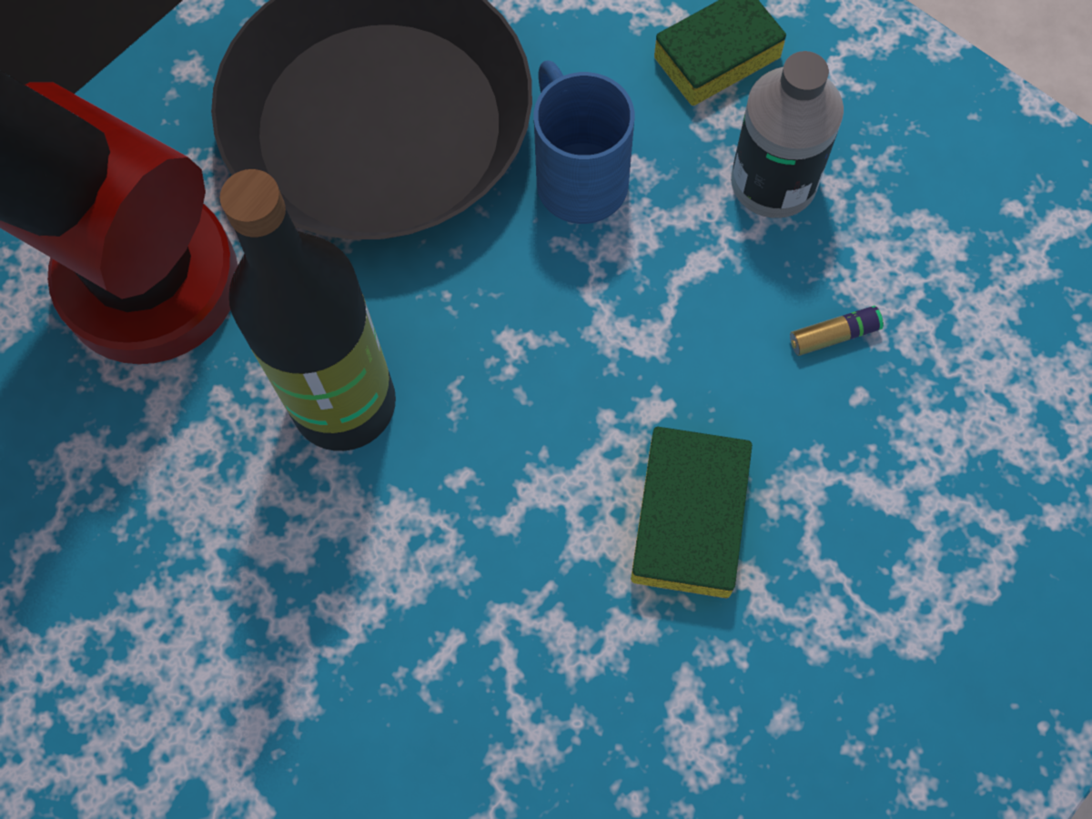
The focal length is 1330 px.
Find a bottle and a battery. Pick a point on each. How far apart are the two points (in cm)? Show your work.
Bottle: at (306, 320), depth ≈ 75.7 cm
Battery: at (836, 330), depth ≈ 95.2 cm
Gap in the image plane ≈ 34.5 cm
Depth gap = 95.2 - 75.7 = 19.5 cm
Total distance = √(gap in the image plane² + depth gap²) = √(34.5² + 19.5²) = 39.6 cm
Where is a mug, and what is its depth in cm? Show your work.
Position in the image: (581, 129)
Edge pixels: (575, 222), (588, 71)
Apparent size = √((588 - 575)² + (222 - 71)²) = 152 px
True size ≈ 11.2 cm
Depth = focal length · true size / apparent size = 1330 · 11.2 / 152 = 98.0 cm
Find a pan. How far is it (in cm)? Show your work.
Position in the image: (373, 109)
Edge pixels: (212, 119), (529, 119)
Apparent size = 529 - 212 = 317 px
True size ≈ 23.6 cm
Depth = focal length · true size / apparent size = 1330 · 23.6 / 317 = 99.0 cm
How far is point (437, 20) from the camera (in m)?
1.05
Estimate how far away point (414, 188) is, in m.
1.01
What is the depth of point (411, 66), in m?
1.05
